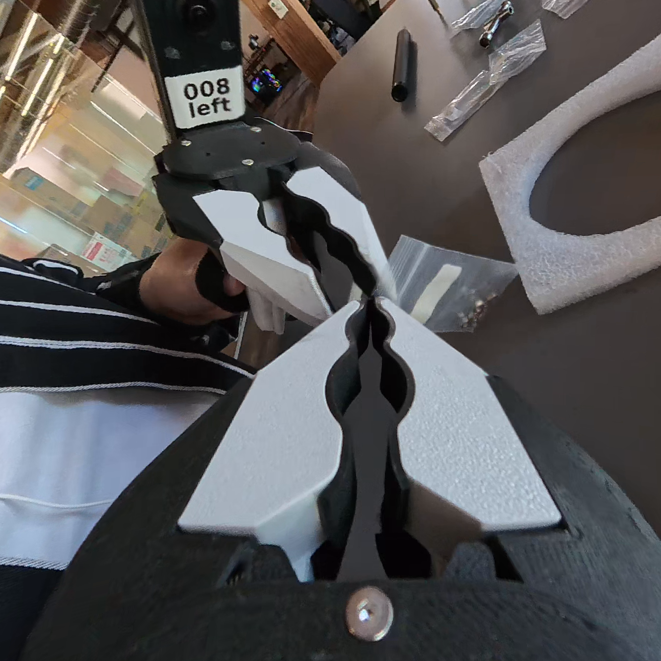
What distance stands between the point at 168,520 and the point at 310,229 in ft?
0.54

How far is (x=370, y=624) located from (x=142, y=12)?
23.0cm

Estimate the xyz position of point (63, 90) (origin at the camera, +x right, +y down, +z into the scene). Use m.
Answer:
(-2.090, -1.928, 3.529)

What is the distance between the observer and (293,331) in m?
0.32

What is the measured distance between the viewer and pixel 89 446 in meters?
0.21

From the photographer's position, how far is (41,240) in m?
2.58

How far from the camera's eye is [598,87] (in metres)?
0.19

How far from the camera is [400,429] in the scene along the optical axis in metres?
0.08

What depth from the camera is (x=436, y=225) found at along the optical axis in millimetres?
252

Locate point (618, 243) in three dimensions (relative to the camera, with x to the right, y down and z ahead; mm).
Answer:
(108, -33, 138)

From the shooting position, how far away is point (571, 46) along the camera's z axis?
24.2 centimetres

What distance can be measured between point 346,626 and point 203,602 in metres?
0.02

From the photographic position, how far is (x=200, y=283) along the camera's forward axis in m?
0.24

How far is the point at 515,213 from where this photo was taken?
0.19 metres

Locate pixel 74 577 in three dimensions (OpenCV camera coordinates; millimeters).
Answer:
(-36, 36, 62)
